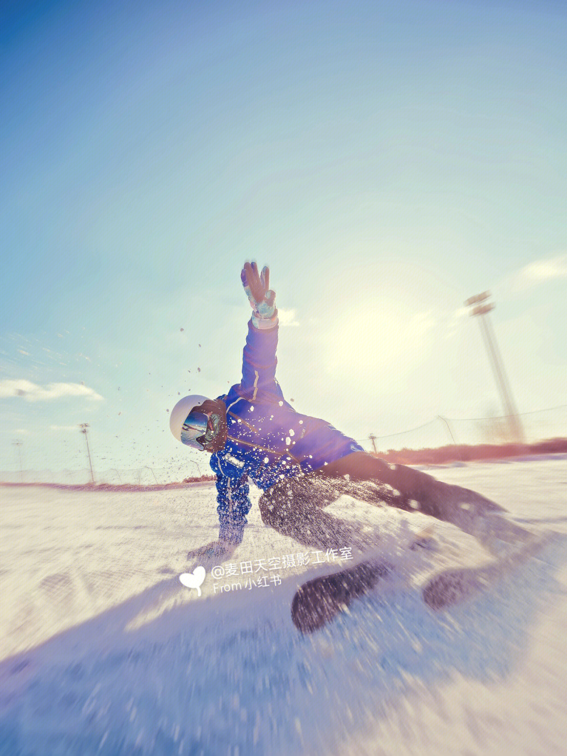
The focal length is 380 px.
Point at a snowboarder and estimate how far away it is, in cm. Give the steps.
Pixel: (306, 459)
Endpoints: (194, 395), (496, 549)
Size in the image = sqrt((496 - 194)**2 + (549 - 395)**2) = 339 px
Real size ~ 161.0 cm
Distance from the camera = focal length * real size / size in the image = 380 * 161.0 / 339 = 180.5 cm
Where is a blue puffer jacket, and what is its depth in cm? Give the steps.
Pixel: (266, 436)
Endpoints: (239, 542), (277, 327)
Size in the image = sqrt((277 - 239)**2 + (542 - 327)**2) = 218 px
Real size ~ 104.9 cm
Distance from the camera = focal length * real size / size in the image = 380 * 104.9 / 218 = 182.9 cm
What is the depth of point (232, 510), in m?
1.838
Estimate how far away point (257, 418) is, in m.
1.802
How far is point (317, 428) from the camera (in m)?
1.741
